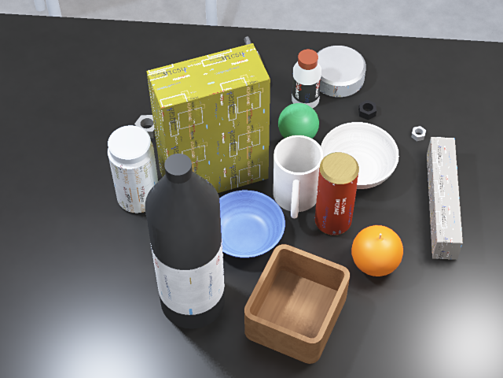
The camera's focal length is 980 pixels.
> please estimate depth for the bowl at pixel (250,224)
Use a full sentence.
In this image, the depth of the bowl at pixel (250,224) is roughly 1.40 m.
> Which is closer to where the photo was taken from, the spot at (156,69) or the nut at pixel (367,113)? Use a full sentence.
Measured from the camera, the closer of the spot at (156,69) and the nut at pixel (367,113) is the spot at (156,69).
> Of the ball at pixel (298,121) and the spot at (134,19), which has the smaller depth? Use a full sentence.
For the ball at pixel (298,121) versus the spot at (134,19), closer to the camera is the ball at pixel (298,121).
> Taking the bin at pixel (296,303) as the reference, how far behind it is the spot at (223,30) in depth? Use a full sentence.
The depth of the spot at (223,30) exceeds that of the bin at pixel (296,303) by 0.30 m.
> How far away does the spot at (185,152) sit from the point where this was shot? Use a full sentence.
The z-distance from the camera to the spot at (185,152) is 1.33 m.
